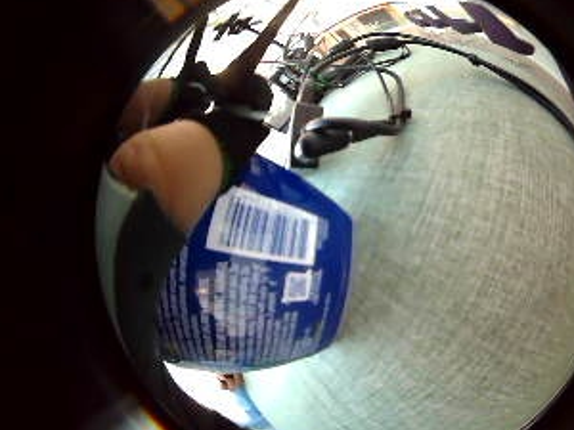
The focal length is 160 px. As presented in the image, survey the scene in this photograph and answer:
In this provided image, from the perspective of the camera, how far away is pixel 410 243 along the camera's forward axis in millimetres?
51

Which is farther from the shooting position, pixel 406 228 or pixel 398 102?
pixel 398 102

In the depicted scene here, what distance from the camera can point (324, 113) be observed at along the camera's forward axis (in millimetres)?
190

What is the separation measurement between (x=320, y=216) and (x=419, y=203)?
4.7 centimetres

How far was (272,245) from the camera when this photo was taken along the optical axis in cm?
5.7

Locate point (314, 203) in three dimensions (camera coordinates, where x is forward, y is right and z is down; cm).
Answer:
(7.0, 1.2, -0.5)

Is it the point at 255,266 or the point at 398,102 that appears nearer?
the point at 255,266

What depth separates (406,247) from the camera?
52 millimetres

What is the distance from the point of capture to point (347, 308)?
6.8cm

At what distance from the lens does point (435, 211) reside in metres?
0.044

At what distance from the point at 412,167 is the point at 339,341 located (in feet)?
0.340

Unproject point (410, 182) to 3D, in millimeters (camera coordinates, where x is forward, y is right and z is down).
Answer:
(58, 58, -17)

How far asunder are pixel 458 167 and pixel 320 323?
9.9 centimetres

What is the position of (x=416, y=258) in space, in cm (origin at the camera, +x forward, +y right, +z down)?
(4.7, 5.1, 1.9)

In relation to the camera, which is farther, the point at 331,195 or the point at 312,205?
the point at 331,195

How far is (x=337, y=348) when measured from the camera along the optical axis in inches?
2.50

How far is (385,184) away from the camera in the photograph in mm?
71

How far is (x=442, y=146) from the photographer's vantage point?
0.146 feet

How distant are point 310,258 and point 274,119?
1.127 ft

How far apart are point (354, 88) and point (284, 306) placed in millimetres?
239

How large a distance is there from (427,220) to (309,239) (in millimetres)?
53
